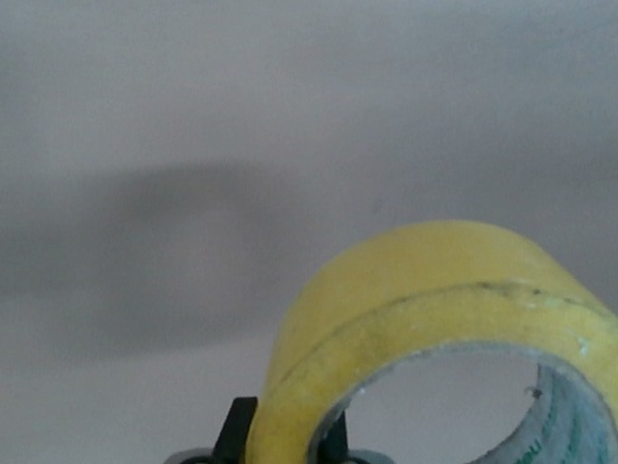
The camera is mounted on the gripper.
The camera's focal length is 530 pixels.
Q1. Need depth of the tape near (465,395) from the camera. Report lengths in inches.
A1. 16.0 inches or so.

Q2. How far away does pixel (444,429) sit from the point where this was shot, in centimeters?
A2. Estimated at 41.7 centimeters.

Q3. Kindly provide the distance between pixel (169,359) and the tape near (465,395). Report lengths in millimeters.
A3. About 228 millimeters, straight-line.

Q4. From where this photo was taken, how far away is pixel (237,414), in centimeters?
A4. About 14.8 centimeters from the camera.

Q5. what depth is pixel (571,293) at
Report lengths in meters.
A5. Approximately 0.117 meters.

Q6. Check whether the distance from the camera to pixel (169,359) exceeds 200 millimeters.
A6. Yes.

